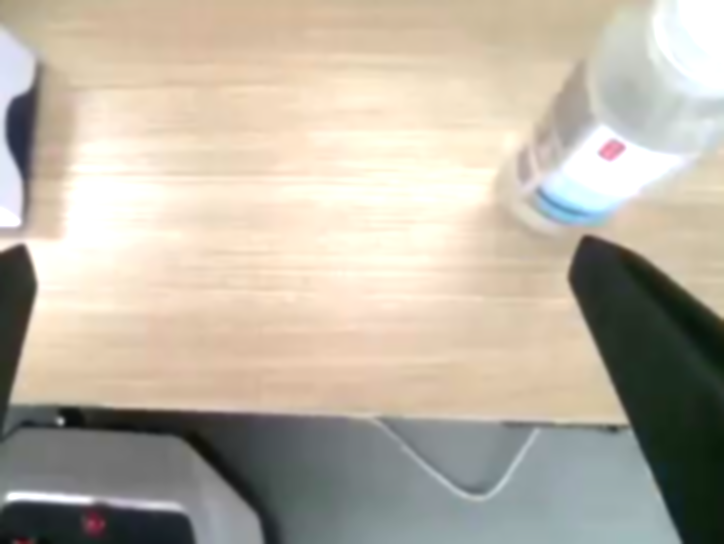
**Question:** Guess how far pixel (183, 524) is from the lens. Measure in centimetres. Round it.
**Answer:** I'd estimate 82 centimeters.

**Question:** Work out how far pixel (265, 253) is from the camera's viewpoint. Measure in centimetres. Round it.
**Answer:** Somewhere near 39 centimeters.

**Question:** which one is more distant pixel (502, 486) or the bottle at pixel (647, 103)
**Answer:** Pixel (502, 486) is farther.

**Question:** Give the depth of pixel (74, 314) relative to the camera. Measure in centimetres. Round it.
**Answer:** Roughly 38 centimeters.

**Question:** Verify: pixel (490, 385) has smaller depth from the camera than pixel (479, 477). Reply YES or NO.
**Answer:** YES.

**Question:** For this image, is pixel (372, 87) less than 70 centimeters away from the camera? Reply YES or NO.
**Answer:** YES.

